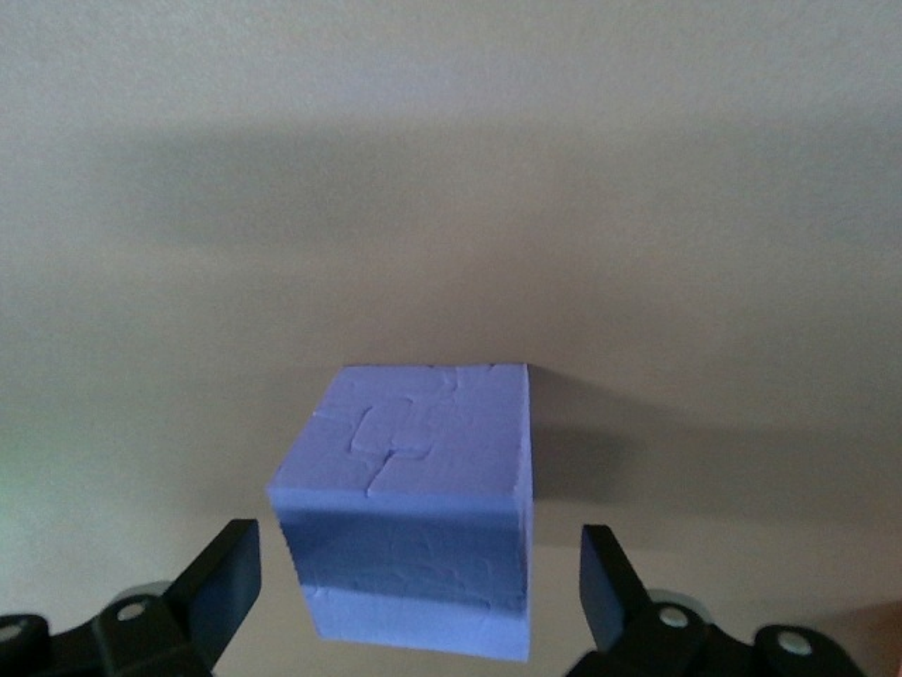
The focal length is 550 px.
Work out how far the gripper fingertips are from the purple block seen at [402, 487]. 2.0in
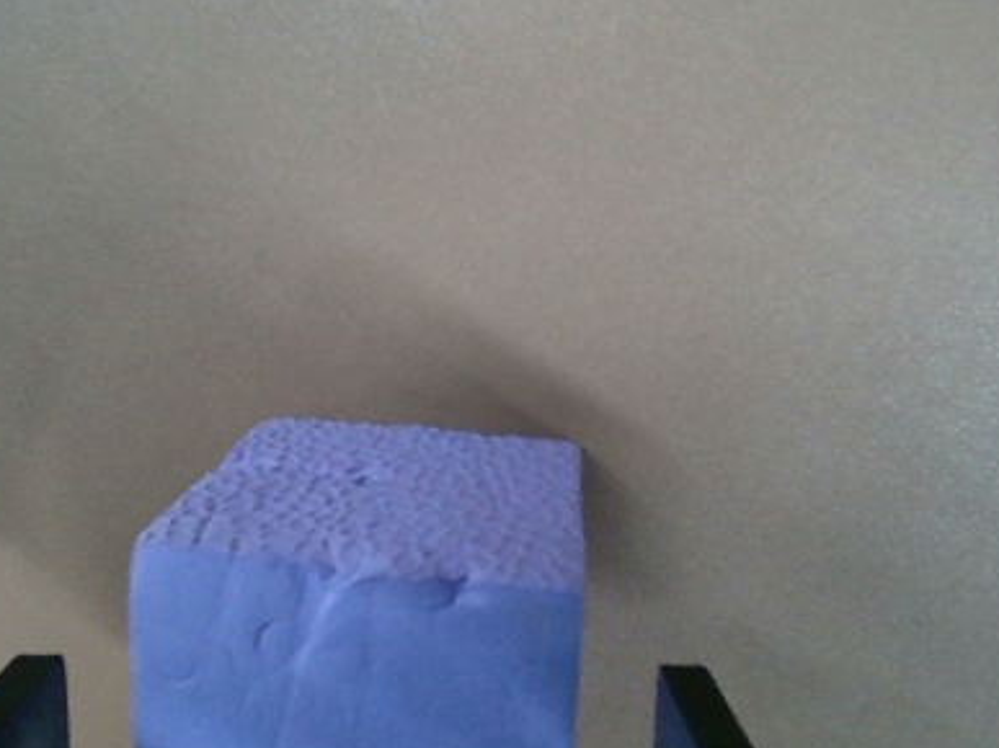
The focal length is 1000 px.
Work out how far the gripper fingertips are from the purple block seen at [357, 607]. 1.8in
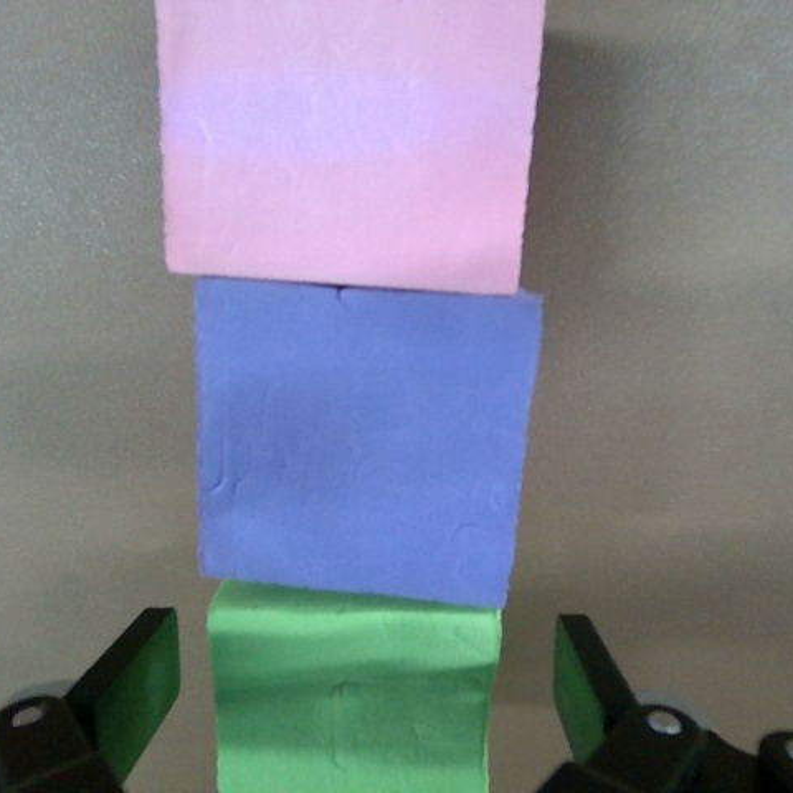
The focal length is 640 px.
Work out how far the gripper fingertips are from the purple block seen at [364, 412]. 3.1in
